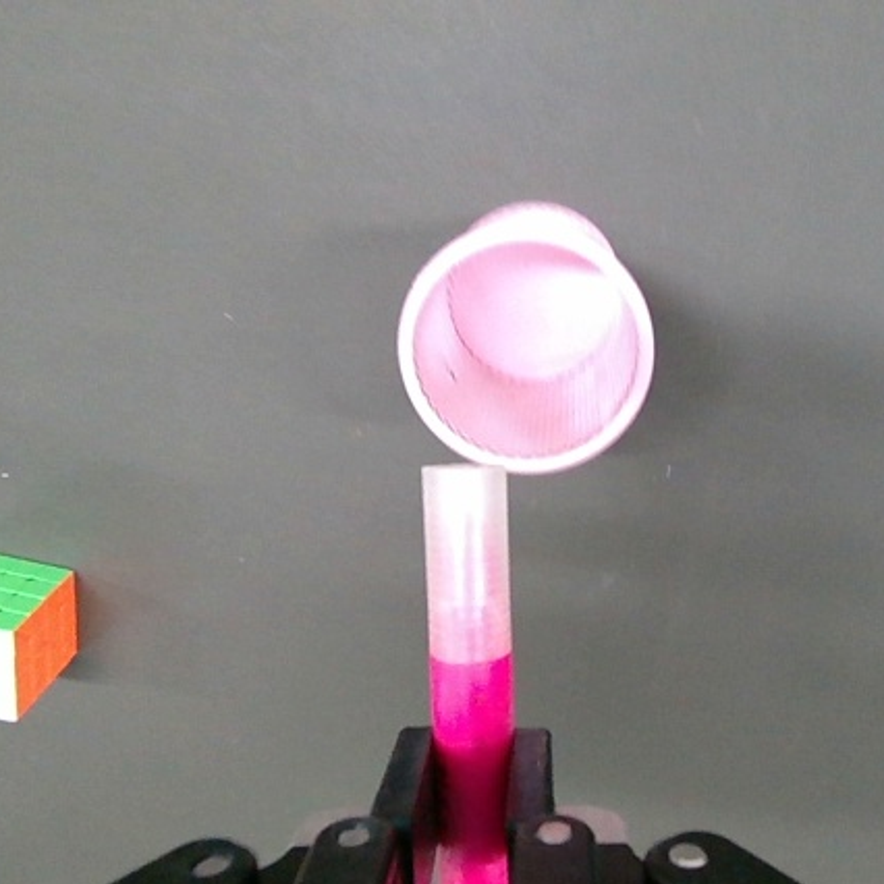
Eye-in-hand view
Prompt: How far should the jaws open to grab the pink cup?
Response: 9.0 cm

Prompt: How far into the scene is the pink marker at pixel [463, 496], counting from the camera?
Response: 14.4 cm

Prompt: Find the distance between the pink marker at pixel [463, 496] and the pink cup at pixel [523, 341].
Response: 24.8 cm

